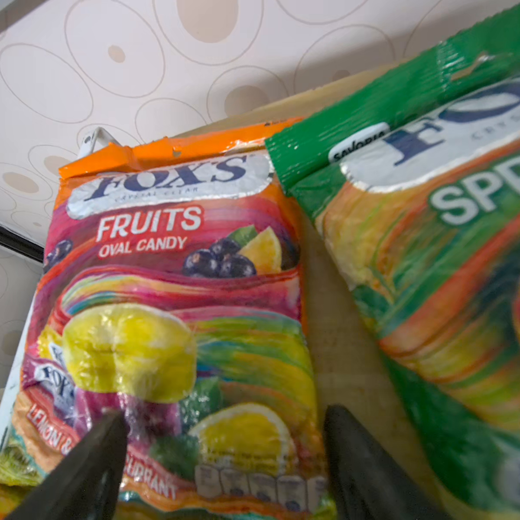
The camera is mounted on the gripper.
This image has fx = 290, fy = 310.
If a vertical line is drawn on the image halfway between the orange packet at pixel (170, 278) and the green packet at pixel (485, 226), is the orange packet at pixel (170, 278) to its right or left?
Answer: Left
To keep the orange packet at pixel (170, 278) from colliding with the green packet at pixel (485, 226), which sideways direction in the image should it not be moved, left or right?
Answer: Right
